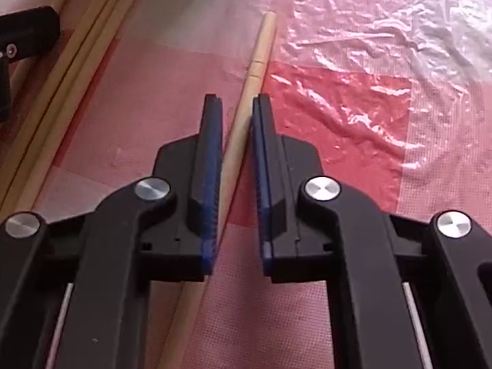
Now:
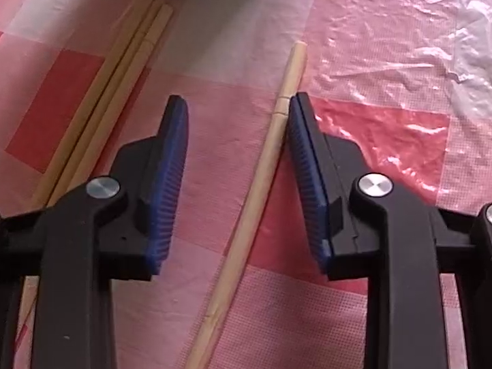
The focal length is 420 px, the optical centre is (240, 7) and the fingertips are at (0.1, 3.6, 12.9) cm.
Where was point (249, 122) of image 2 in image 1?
[222, 86]
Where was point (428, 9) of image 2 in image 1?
out of view
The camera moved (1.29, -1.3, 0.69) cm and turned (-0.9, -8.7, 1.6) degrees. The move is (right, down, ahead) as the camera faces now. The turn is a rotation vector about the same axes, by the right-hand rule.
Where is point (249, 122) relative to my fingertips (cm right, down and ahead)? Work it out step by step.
Match in image 1: (222, 86)
Lens distortion: small
Without the rotation = (222, 86) rotated by (0.9, 8.7, -1.6) degrees = (288, 79)
Parallax in y = 79 − 122 = -43 px
Pixels from centre = 79 − 7 = 72 px
Depth = (focal length × move down − pixels from centre × move ahead) ÷ parallax = (420 × (-1.3) − 72 × 0.69) ÷ (-43) = (-546 − 49.68) ÷ (-43) = -595.68 ÷ (-43) = 13.9 cm
Right of the camera = (x − centre x) × depth ÷ focal length = (249 − 240) × 13.9 ÷ 420 = 0.3 cm
Down from the camera = (y − centre y) × depth ÷ focal length = (122 − 7) × 13.9 ÷ 420 = 3.8 cm
Offset = (right, down, depth) − fingertips = (0.3, 3.8, 13.9) − (0.1, 3.6, 12.9) = (0.2, 0.2, 1.0) cm
If I closed now, would that point be between the fingertips? maybe
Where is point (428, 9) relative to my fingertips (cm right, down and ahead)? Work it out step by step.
Match in image 1: out of view, so can't triangulate
Depth by eye ≈ 13.9 cm
Right of the camera ≈ 6.7 cm
Down from the camera ≈ 0.1 cm
Offset = (right, down, depth) − fingertips = (6.7, 0.1, 13.9) − (0.1, 3.6, 12.9) = (6.6, -3.5, 1.0) cm
If I closed now, would that point be between the fingertips? no
